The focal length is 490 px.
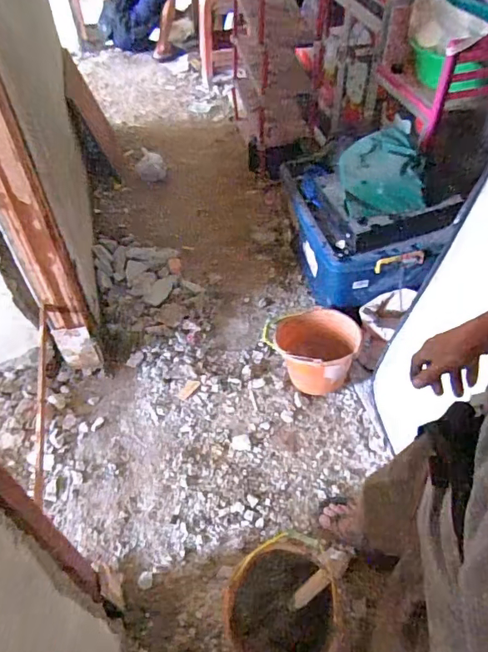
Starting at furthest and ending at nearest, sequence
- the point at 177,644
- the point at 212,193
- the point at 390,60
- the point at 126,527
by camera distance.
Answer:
the point at 212,193
the point at 390,60
the point at 126,527
the point at 177,644

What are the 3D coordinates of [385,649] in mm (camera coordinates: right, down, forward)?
(327, 747, 1142)

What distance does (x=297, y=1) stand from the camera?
185.5cm

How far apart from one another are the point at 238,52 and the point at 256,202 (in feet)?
2.584

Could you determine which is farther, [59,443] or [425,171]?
[59,443]

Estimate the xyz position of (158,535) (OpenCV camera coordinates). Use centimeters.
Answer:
(-24.4, 59.9, 141.1)

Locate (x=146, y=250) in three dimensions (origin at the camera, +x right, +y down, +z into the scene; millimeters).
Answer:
(-418, -325, 2126)

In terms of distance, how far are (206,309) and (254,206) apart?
1.983 ft

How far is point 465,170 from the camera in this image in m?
1.452

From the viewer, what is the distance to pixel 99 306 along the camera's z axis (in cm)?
187.8

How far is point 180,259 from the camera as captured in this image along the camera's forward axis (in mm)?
2145

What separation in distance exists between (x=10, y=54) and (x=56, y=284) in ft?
3.172

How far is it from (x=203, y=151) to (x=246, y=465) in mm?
1686

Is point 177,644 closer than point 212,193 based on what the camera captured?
Yes

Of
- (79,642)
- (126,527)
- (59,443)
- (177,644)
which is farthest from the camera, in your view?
(59,443)

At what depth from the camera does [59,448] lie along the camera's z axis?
1.593 m

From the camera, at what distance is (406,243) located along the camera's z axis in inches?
62.24

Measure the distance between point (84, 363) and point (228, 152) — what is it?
4.459 ft

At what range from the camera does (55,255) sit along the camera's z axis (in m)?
1.409

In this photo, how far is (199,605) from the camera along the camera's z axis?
1271mm

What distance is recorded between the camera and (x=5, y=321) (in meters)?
1.572

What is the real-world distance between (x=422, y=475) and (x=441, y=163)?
1.107 m

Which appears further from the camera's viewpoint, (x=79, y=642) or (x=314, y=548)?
(x=314, y=548)
